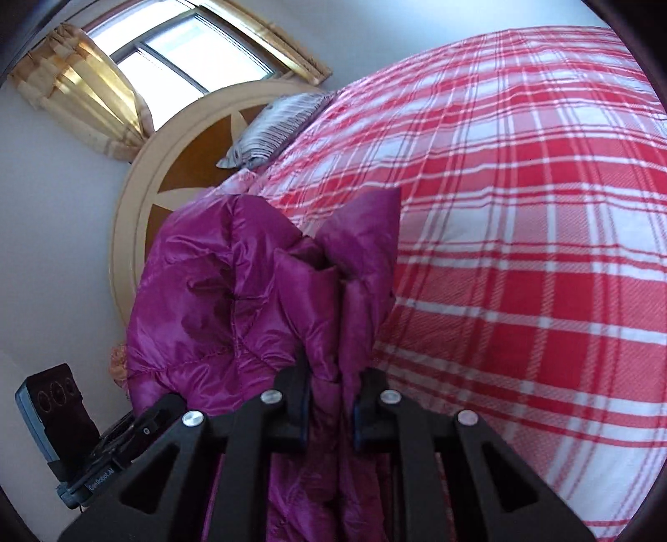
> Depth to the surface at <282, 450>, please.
Its depth is about 0.069 meters.
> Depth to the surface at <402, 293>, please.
Its depth is about 0.186 meters.
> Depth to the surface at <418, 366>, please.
Its depth is about 0.149 meters.
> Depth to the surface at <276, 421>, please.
Its depth is about 0.074 meters.
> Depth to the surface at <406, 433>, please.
Its depth is about 0.062 meters.
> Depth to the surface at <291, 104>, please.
Its depth is about 0.886 meters.
